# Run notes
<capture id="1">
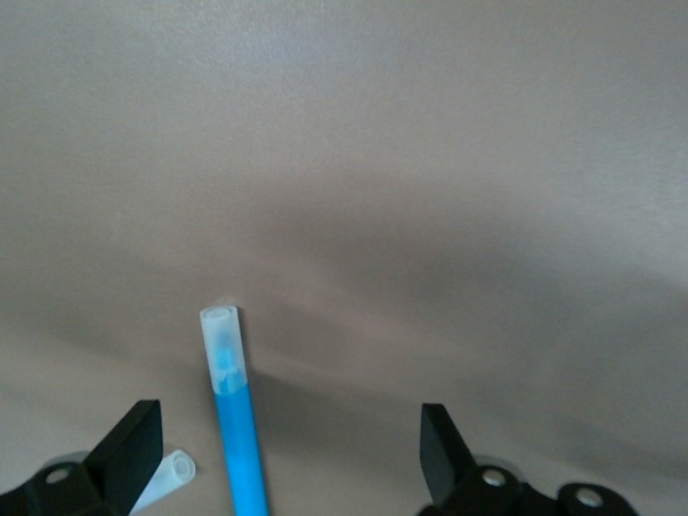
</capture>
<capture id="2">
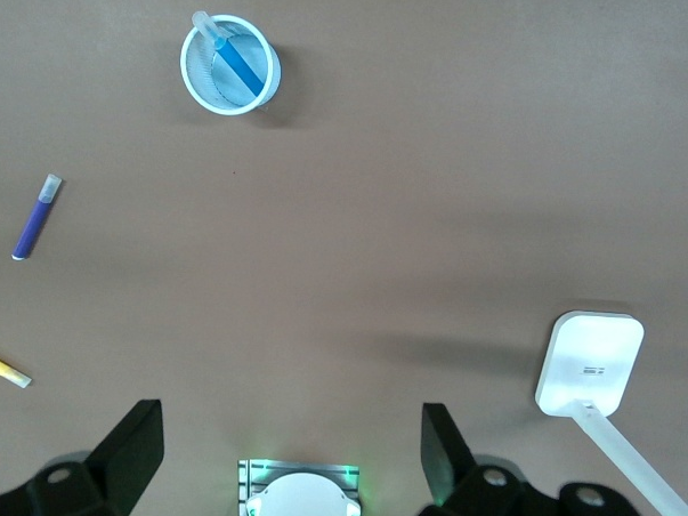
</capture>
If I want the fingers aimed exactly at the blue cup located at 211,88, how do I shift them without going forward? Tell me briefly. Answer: 4.5 inches to the left and 8.0 inches up.
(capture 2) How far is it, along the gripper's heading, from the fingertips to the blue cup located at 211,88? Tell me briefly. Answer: Something like 14.0 inches.
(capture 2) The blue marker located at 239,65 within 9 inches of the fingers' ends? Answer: no
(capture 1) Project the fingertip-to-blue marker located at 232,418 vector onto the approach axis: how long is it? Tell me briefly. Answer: About 1.1 inches, forward only.
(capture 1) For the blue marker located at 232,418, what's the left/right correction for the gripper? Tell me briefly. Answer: Something like 1.2 inches to the left.
